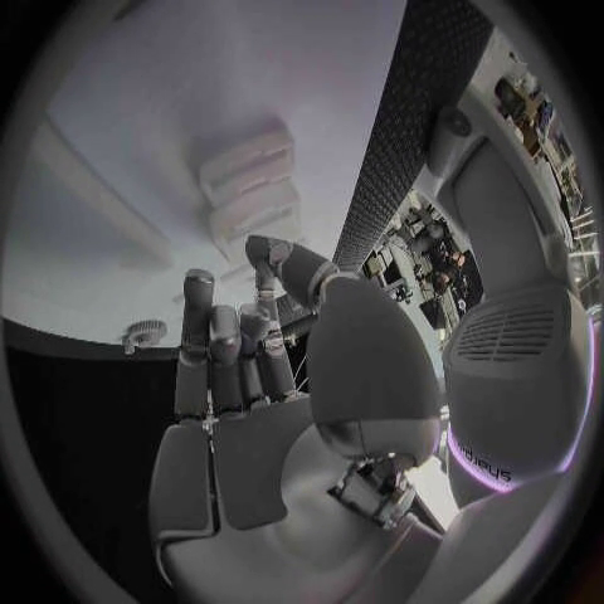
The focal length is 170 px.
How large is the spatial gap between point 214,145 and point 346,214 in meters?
0.15

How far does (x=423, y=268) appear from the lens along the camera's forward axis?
234.2 centimetres

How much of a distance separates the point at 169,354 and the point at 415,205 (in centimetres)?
227.9

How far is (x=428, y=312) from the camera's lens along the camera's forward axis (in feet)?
8.19

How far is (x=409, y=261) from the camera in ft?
8.60

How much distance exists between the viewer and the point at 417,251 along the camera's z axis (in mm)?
1947

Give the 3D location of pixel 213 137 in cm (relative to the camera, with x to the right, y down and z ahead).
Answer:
(-4.4, -6.9, 6.6)

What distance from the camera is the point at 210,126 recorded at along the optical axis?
60 mm

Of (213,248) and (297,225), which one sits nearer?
(213,248)

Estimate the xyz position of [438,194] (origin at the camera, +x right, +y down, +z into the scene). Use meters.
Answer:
(0.246, -0.150, 0.212)

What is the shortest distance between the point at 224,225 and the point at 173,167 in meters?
0.06

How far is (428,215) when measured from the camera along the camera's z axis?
1584 mm

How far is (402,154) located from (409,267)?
10.211 ft

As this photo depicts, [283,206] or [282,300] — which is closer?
[283,206]

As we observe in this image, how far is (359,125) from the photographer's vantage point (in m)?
0.09

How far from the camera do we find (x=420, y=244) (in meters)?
1.88

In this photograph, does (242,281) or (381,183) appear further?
(242,281)
